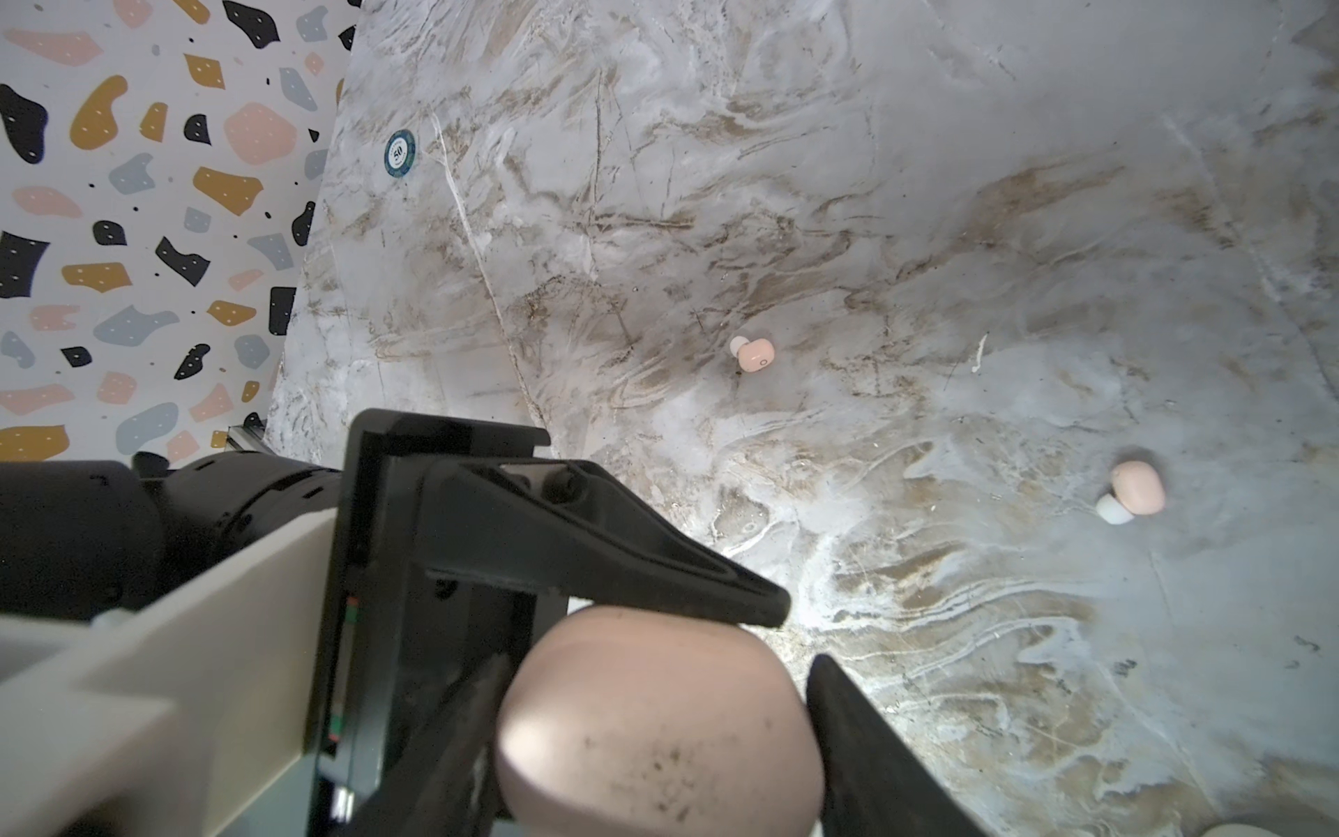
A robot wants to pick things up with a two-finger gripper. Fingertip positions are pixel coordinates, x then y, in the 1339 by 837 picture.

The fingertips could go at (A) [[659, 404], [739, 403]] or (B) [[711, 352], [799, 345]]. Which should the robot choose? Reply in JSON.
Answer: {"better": "B", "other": "misses"}

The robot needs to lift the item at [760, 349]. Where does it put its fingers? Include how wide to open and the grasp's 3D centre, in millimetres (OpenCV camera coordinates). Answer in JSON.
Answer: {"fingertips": [[749, 390], [758, 322]], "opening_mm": 38, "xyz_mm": [57, -33, 284]}

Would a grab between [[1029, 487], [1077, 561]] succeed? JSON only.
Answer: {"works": false, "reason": "misses"}

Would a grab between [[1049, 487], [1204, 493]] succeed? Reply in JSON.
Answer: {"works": true}

